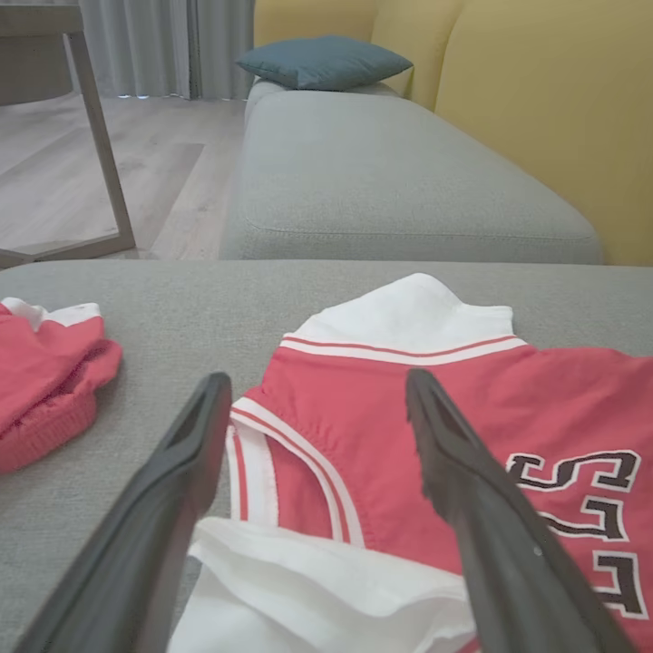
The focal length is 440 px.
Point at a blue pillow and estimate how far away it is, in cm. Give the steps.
Location: (330, 62)
Opposite edges: (237, 63), (411, 63)
Apparent size = 411 − 237 = 174 px
Actual size ≈ 64.3 cm
Distance from the camera = focal length × actual size / apparent size = 440 × 64.3 / 174 = 162.6 cm
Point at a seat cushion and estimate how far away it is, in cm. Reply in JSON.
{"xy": [366, 184], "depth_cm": 65.9}
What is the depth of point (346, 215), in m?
0.60
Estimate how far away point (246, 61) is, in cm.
163.0
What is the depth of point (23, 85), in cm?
78.2
